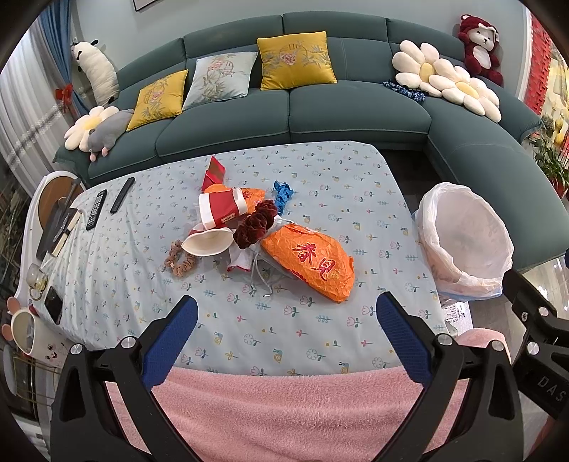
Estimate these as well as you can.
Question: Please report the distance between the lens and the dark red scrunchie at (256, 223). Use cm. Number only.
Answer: 33.2

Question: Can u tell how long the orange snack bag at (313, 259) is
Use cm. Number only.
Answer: 14.4

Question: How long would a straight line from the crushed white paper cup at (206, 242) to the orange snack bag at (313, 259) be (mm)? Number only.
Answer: 175

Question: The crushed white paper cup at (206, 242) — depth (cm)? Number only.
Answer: 34.6

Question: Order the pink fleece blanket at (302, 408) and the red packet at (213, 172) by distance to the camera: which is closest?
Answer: pink fleece blanket

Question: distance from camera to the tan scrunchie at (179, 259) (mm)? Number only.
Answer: 406

